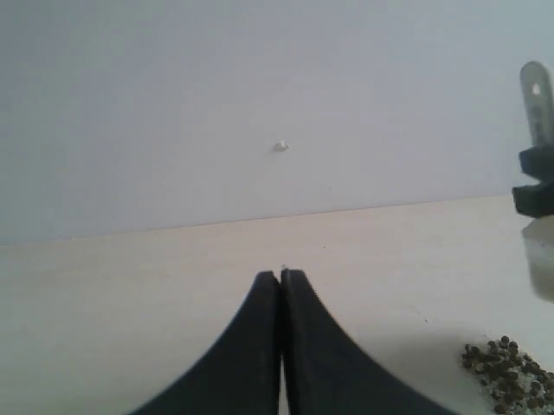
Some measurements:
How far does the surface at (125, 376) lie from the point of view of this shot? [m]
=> It's 0.398 m away.
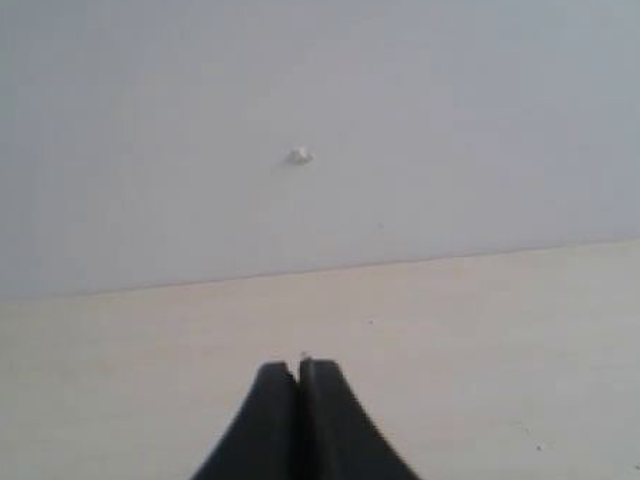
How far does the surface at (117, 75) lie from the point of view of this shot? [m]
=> It's 0.620 m away.
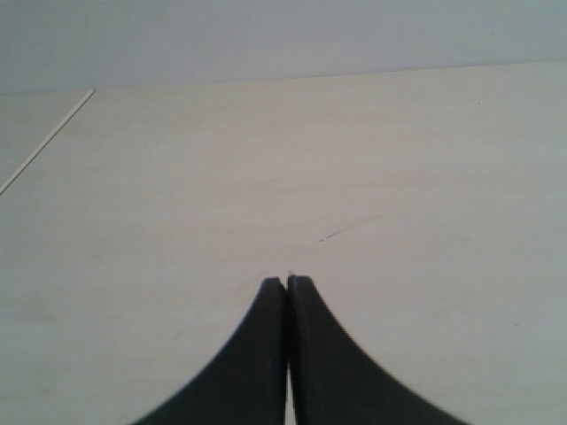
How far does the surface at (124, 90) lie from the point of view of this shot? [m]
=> It's 0.670 m away.
